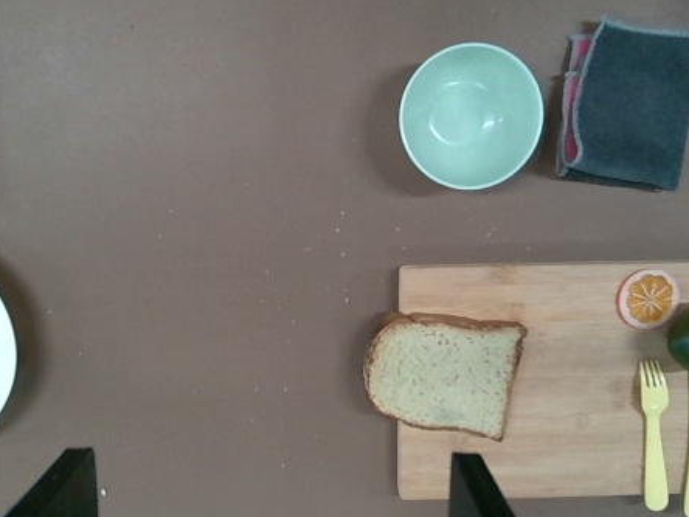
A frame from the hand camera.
### Could a parallel gripper set to 80 millimetres close around the bread at 436,370? (yes/no)
No

### Camera distance of the bread at 436,370? Use mm.
~560 millimetres

